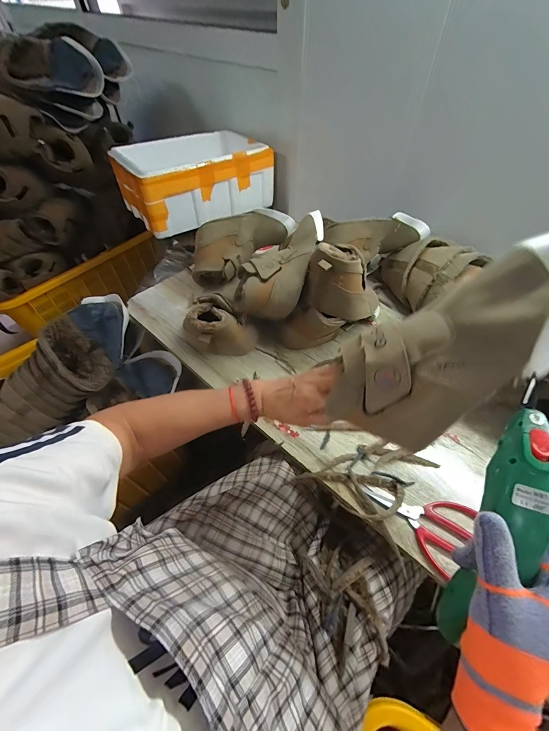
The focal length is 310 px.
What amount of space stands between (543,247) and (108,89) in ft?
4.11

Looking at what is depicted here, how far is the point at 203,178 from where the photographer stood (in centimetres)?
83.1

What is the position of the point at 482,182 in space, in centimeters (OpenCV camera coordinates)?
(56.1, -49.5, 82.9)

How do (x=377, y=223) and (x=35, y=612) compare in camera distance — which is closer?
(x=35, y=612)

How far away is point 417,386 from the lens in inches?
12.12

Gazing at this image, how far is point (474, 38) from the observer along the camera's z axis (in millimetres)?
627

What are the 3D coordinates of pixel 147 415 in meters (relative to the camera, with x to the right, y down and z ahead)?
(-0.159, 0.063, 0.384)

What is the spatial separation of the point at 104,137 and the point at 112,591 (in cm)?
141.5

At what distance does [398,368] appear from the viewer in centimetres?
31.3

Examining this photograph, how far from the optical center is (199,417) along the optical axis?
406 mm

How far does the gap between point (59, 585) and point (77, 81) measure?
4.089ft

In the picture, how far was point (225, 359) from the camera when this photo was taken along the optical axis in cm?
64.6

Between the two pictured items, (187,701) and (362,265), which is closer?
(187,701)

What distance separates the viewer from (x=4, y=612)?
0.487 feet

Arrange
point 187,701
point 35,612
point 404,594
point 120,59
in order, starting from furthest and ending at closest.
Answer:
point 120,59 → point 404,594 → point 187,701 → point 35,612

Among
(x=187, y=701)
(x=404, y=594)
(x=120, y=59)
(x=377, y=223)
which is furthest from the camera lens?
(x=120, y=59)

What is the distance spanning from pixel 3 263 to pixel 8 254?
0.04 m

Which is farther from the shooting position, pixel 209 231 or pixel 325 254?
pixel 209 231

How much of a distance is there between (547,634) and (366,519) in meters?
0.26

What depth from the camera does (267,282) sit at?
574 mm

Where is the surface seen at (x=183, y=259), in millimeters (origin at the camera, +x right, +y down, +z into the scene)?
(-292, -340, 983)

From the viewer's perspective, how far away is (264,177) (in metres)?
0.94

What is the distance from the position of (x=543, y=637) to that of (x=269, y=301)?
1.688 ft
